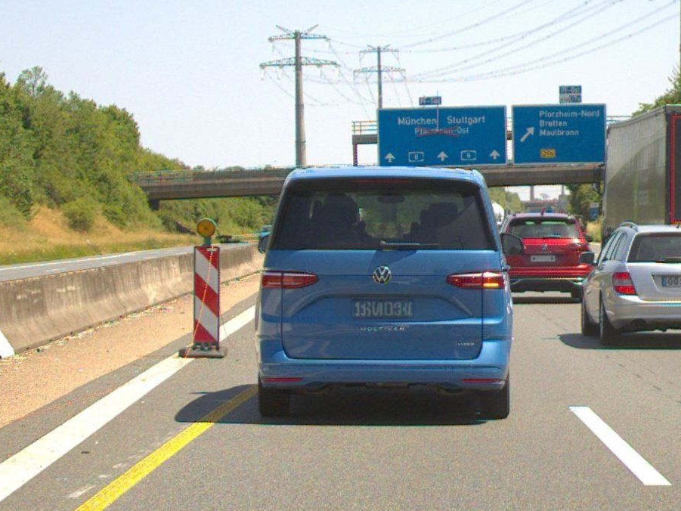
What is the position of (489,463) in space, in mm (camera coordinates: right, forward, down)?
(908, 15755, 1258)

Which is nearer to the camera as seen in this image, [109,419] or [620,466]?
[620,466]

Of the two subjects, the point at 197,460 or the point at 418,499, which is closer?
the point at 418,499

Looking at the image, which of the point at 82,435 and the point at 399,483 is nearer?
the point at 399,483

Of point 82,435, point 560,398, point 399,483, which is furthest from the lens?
point 560,398

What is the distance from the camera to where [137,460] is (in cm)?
1585

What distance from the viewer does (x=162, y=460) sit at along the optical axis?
1580cm

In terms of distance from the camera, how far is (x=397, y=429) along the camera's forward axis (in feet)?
59.9

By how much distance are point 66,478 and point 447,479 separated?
7.23ft

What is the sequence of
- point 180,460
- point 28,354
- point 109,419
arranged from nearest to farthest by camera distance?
point 180,460 < point 109,419 < point 28,354

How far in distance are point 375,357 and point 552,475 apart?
135 inches

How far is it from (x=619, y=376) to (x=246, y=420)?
20.7 ft

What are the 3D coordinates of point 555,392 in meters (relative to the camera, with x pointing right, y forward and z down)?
(1.82, 21.91, 1.16)

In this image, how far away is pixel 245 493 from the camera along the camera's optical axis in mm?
14116

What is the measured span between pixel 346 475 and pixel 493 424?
12.1 feet

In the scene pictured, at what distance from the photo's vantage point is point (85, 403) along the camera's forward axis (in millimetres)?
20502

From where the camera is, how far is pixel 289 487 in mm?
14414

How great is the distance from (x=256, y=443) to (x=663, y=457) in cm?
273

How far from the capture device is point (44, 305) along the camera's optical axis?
30423mm

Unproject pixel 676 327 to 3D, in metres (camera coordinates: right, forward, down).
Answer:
(3.90, 29.90, 0.83)

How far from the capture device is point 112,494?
14.0m

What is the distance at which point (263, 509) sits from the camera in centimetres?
1333

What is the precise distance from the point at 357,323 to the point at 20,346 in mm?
9966
